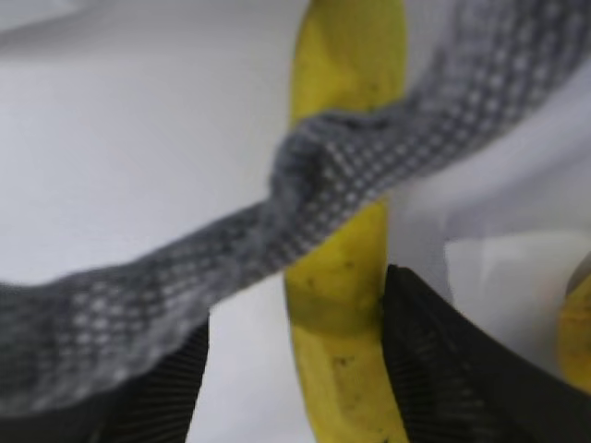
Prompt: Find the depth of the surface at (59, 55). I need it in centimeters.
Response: 15.7 centimeters

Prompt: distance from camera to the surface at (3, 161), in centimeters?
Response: 16.8 centimeters

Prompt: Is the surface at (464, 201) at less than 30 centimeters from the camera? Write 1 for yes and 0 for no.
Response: 1

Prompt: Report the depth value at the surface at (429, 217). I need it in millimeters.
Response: 156 millimeters

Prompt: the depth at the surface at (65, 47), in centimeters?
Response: 15.7 centimeters

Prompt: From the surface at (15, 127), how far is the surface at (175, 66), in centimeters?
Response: 6.3 centimeters

